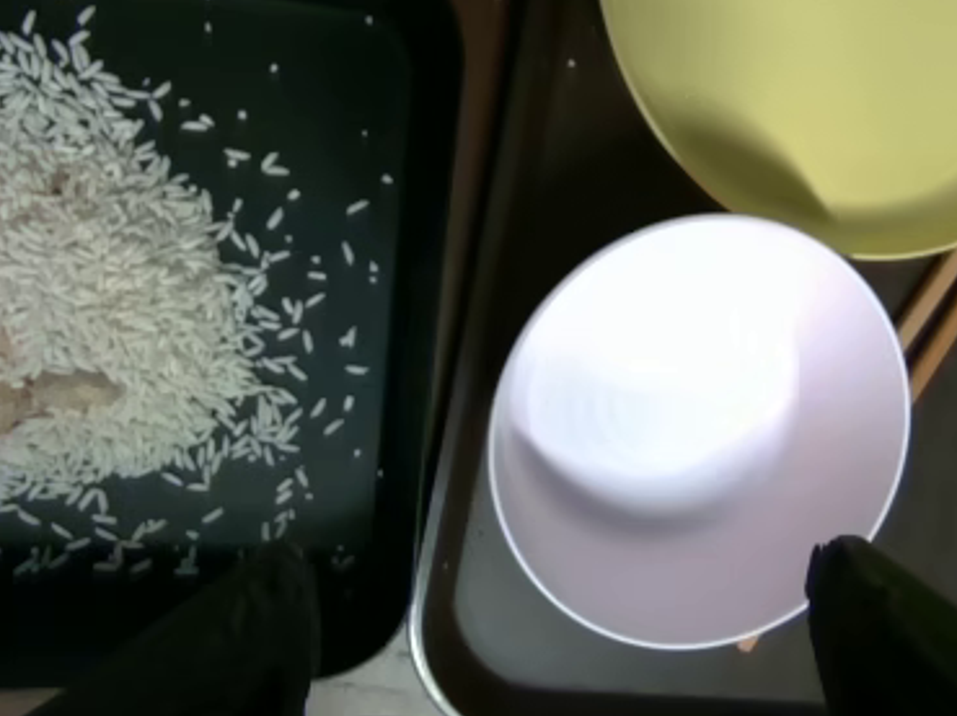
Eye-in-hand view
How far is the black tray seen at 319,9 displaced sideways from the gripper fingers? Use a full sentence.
Compared with the fingertips, the black tray seen at 319,9 sits off to the side by 2.6 inches left.
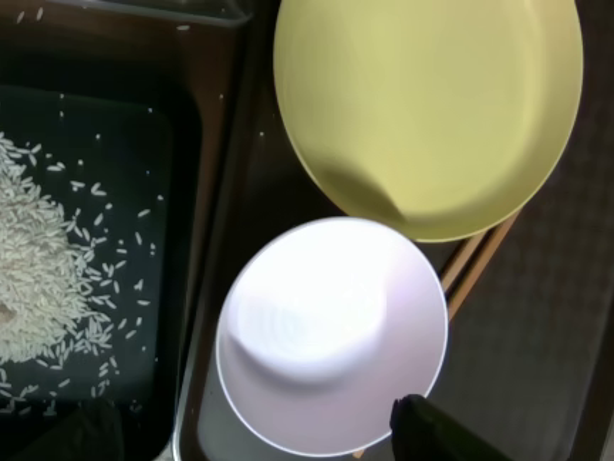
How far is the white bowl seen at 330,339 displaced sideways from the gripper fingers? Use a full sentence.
Compared with the fingertips, the white bowl seen at 330,339 sits off to the side by 1.8 inches right.
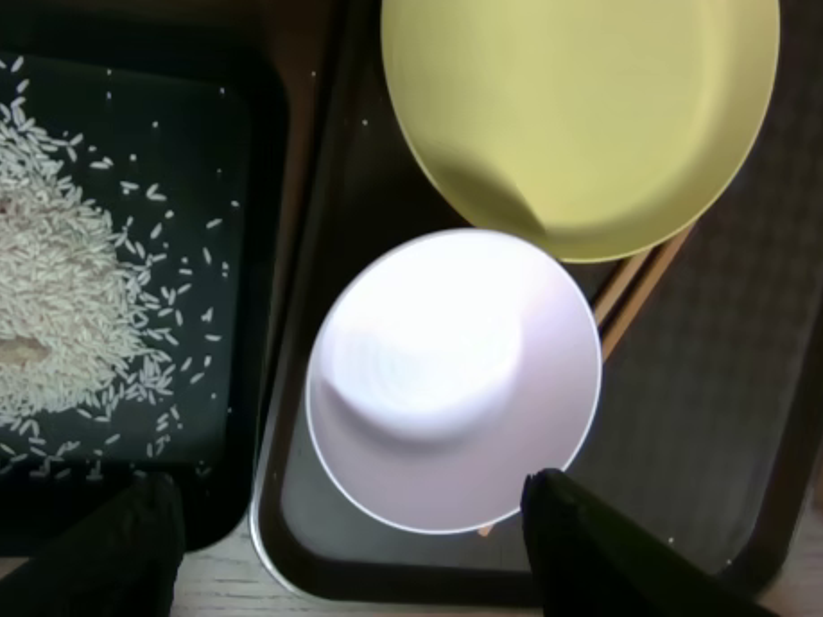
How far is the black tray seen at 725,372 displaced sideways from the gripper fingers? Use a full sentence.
Compared with the fingertips, the black tray seen at 725,372 sits off to the side by 7.9 inches right.
